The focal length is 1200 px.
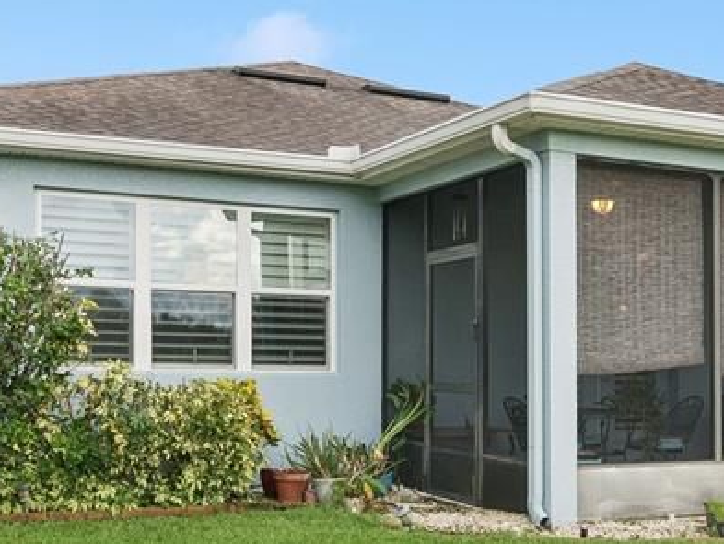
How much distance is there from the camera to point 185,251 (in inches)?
406

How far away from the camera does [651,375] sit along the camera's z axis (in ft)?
29.7

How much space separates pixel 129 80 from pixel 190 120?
194 cm

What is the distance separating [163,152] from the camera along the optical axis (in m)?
9.90

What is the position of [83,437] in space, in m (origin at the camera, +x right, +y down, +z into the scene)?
(-2.01, 1.20, 8.87)

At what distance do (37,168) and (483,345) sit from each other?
3849 mm

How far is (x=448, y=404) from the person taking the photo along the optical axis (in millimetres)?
10126

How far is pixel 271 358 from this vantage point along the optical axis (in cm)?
1058

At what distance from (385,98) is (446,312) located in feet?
17.0

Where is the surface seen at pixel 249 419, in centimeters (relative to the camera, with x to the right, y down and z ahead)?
(-84, 111, 919)

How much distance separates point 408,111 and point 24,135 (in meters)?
5.51

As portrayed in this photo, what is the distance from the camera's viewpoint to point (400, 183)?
10.5 meters

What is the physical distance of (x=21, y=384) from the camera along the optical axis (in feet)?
27.2

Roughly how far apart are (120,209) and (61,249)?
0.59 m

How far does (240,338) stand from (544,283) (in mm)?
3063

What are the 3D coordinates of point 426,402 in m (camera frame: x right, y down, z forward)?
(0.56, 1.11, 10.25)

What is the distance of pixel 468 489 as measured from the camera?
9694mm

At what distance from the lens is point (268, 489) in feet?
31.2
